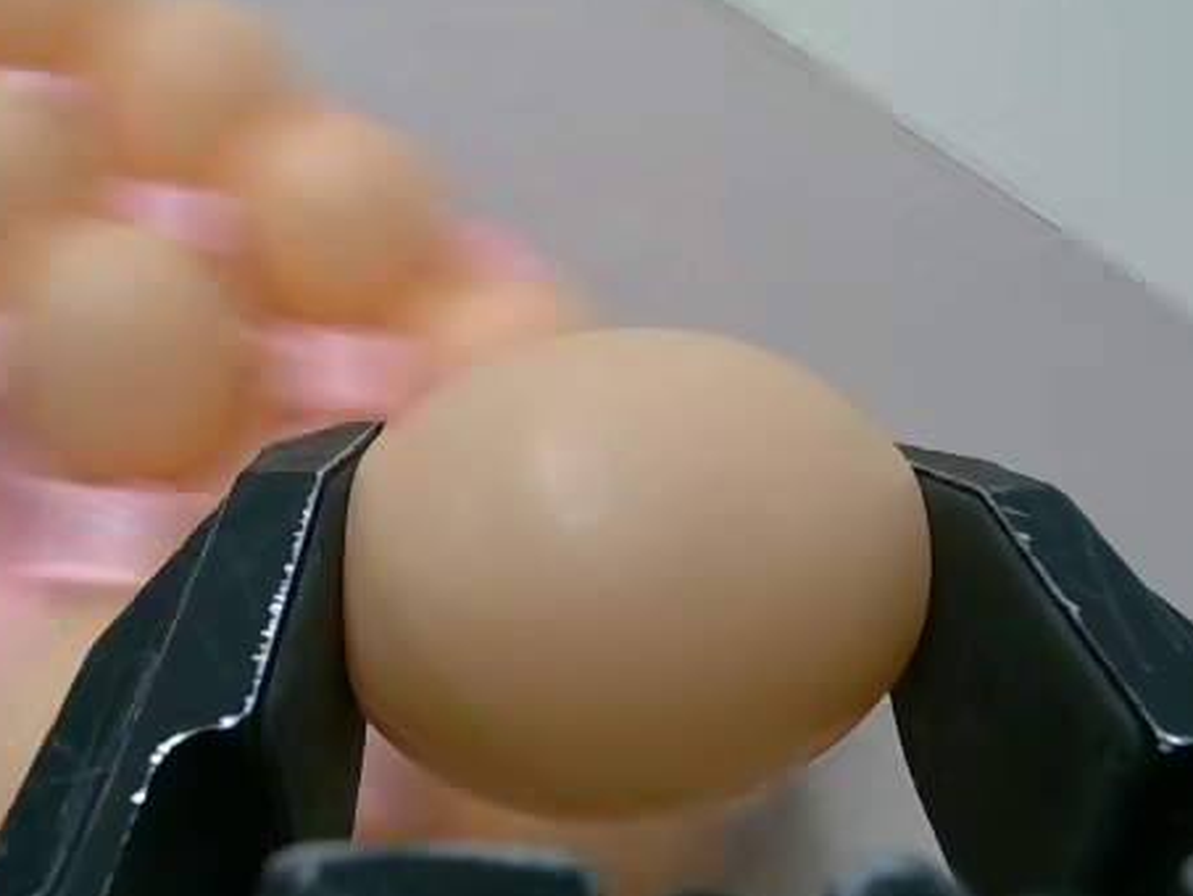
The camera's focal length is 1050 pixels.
What's the distance from my viewpoint to the egg? A rough figure will do.
~0.07 meters
How wide does the hand have to open to take the egg? A rough figure will do.
~0.04 meters
